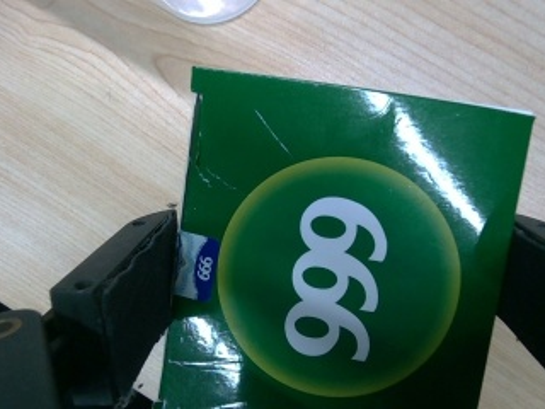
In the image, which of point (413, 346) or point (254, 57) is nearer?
point (413, 346)

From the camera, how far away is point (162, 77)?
0.165 meters

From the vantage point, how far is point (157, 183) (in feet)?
0.552

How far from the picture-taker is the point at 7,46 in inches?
6.88

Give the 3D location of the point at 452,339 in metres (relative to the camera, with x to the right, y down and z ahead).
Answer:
(0.036, 0.027, 0.072)

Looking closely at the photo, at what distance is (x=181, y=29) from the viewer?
163mm

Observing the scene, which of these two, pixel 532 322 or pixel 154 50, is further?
pixel 154 50

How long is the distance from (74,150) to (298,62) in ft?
0.354

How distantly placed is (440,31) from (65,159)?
0.172m

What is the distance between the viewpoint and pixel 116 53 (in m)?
0.168

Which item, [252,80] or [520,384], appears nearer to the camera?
[252,80]

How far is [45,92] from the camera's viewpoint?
0.173 m

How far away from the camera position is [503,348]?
150 millimetres

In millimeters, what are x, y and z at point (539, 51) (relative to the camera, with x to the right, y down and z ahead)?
(108, -62, 142)

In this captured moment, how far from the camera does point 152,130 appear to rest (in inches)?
6.58

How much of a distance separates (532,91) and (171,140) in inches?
6.03

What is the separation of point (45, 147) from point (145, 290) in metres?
0.134

